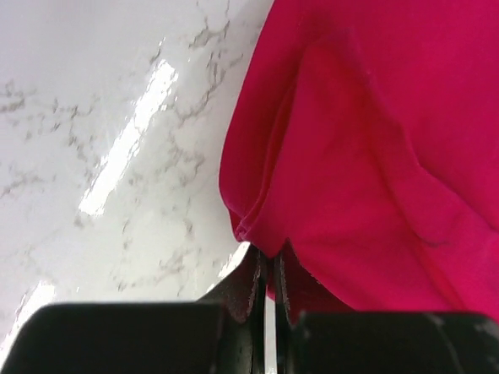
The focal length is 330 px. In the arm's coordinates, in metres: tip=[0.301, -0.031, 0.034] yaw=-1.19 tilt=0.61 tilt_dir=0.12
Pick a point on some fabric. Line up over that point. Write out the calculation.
Fabric: pixel (382, 149)
Going straight down, the gripper lands at: (263, 227)
Gap right in the picture ~ 0.059 m
Gap up in the picture ~ 0.039 m
Picture right, in the arm's axes = (cos(yaw), sin(yaw)) = (cos(-1.19), sin(-1.19)) = (0.372, -0.928)
Picture up, in the arm's axes = (-sin(yaw), cos(yaw)) = (0.928, 0.372)
Move = gap right * picture right + gap up * picture up = 0.059 * (0.372, -0.928) + 0.039 * (0.928, 0.372) = (0.058, -0.040) m
New position = tip + move = (0.301, -0.031) + (0.058, -0.040) = (0.359, -0.071) m
Distance to move = sqrt(0.058**2 + (-0.040)**2) = 0.070 m
Already lined up (within 0.02 m)? 0.070 >= 0.02, so no
